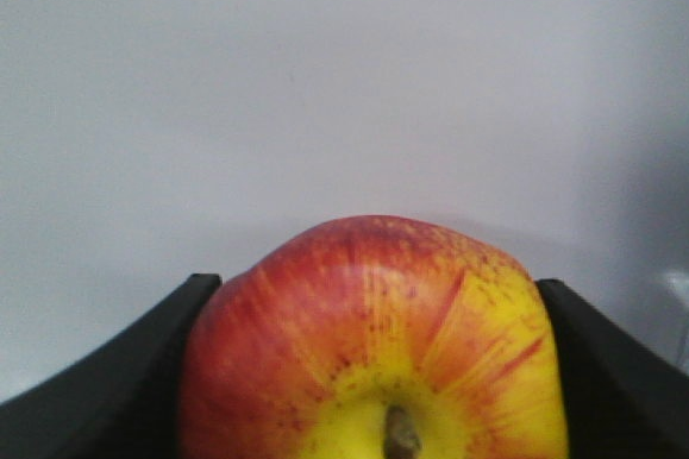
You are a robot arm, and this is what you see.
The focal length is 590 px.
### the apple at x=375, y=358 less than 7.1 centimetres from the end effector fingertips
yes

